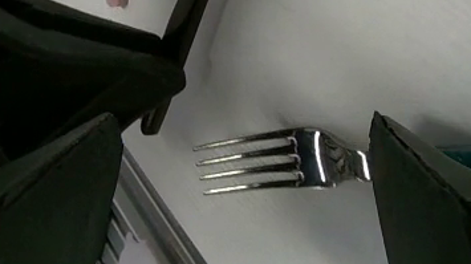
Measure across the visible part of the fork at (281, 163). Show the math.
Real size ≈ 2.4 cm
Edge pixels: (280, 130), (283, 187)
Size in pixels = √((283 - 280)² + (187 - 130)²) = 57 px
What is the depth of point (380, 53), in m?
0.170
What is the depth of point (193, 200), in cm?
27.7
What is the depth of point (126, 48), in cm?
21.4
